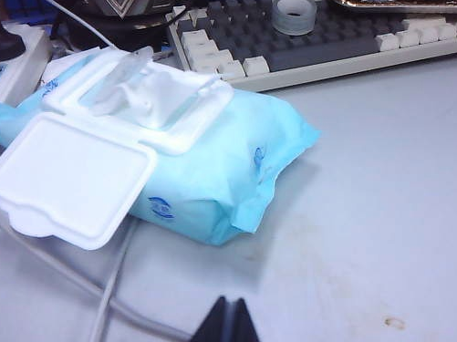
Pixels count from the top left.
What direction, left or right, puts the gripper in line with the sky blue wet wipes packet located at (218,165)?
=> left
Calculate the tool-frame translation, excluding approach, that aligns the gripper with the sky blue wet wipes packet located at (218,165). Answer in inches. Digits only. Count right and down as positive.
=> [-0.9, 2.2]
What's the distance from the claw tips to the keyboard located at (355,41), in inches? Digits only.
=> 14.7
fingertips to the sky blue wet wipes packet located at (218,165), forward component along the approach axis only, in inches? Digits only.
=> 5.7
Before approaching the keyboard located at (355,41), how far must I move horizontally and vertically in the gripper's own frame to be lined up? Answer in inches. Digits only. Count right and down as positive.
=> [3.6, 1.6]
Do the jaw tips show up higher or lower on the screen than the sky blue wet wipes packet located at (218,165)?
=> lower
